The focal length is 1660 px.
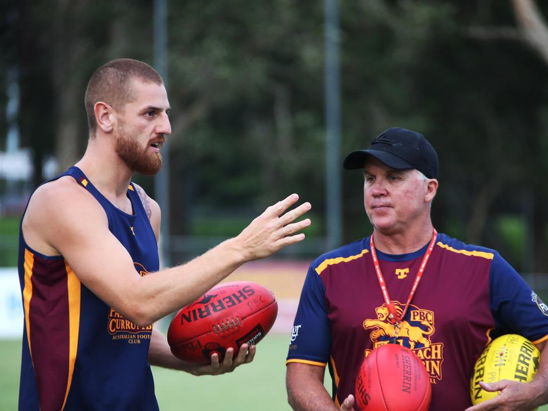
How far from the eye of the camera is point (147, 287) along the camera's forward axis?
715 cm

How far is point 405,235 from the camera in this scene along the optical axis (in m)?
8.53

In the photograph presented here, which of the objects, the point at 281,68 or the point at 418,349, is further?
the point at 281,68

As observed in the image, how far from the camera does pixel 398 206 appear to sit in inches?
333

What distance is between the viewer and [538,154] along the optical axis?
64587 mm

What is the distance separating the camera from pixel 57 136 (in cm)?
4986

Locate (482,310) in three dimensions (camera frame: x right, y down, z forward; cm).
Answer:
(102, 51, 813)

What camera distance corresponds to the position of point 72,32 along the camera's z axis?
53078 millimetres

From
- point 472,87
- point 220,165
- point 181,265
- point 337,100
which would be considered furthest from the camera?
point 220,165

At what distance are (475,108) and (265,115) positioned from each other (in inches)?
323

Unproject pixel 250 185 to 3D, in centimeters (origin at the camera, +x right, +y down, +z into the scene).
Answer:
(-114, -97, 7962)

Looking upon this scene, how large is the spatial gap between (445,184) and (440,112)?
9.19 feet

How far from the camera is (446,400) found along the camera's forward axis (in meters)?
7.97

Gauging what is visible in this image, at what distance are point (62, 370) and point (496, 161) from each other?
5647cm

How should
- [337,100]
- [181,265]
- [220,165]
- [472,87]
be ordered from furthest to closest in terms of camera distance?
[220,165]
[472,87]
[337,100]
[181,265]

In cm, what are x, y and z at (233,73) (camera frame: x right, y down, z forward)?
(-130, -420, 5297)

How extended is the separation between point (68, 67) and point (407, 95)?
52.8 ft

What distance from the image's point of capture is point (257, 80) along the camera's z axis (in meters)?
54.0

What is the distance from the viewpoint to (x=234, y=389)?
2201 cm

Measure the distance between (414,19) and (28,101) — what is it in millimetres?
13582

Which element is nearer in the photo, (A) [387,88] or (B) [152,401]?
(B) [152,401]

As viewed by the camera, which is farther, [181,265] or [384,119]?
[384,119]

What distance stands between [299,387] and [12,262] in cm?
3069
